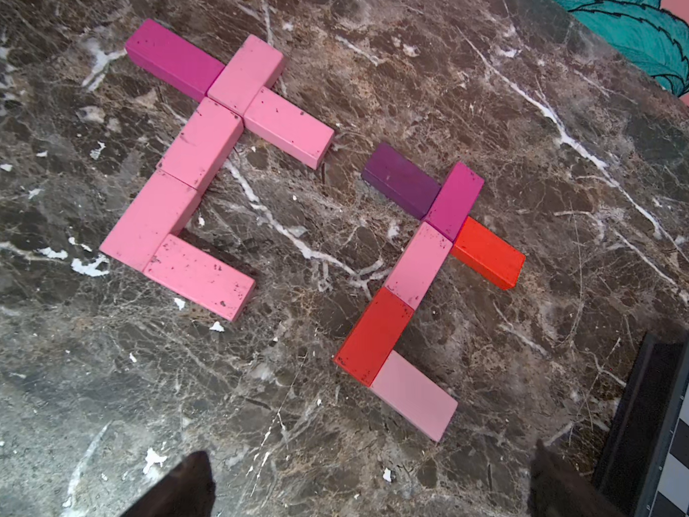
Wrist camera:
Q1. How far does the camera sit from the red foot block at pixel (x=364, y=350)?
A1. 23.4 cm

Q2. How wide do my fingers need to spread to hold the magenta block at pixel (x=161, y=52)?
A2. 3.2 cm

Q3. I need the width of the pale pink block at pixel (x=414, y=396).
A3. 3.0 cm

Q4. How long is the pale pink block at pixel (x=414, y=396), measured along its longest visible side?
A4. 6.0 cm

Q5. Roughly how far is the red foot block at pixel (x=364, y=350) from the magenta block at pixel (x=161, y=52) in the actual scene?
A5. 24.3 cm

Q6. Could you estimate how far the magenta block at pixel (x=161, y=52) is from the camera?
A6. 23.8 cm

